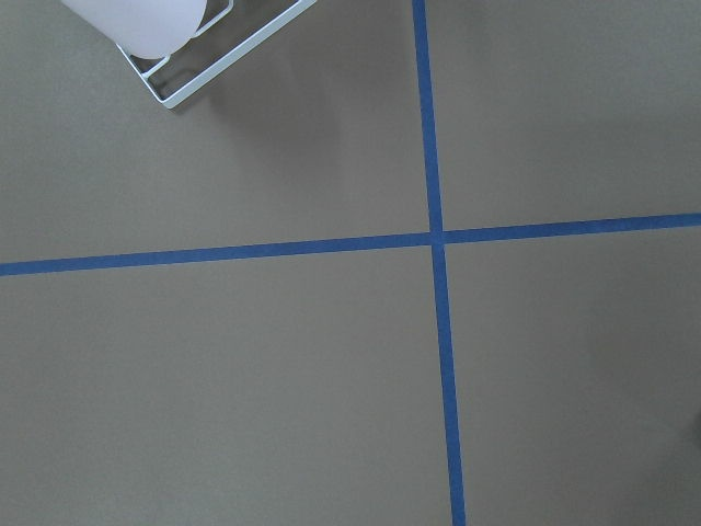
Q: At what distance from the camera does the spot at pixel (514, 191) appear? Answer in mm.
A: 389 mm
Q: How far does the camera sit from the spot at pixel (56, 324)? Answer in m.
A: 0.410 m
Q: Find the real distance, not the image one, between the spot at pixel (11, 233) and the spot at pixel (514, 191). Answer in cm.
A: 40.5 cm
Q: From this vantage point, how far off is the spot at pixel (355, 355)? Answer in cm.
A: 39.3 cm
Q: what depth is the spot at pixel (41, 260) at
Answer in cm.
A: 41.3 cm
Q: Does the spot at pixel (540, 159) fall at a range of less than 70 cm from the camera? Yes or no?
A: yes
